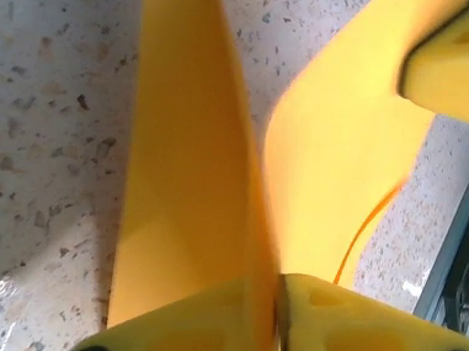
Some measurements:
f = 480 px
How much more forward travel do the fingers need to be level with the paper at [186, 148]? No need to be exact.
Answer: 0.04 metres
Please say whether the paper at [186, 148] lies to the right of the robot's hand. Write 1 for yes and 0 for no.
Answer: 0
